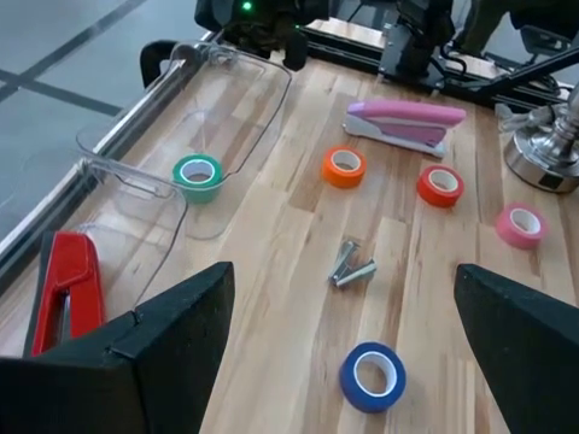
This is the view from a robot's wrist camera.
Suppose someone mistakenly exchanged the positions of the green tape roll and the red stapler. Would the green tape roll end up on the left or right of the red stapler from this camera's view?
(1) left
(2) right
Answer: 1
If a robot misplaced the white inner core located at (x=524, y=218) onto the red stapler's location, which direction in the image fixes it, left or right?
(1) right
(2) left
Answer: 1
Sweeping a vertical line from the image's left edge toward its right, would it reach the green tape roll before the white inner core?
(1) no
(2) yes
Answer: 2
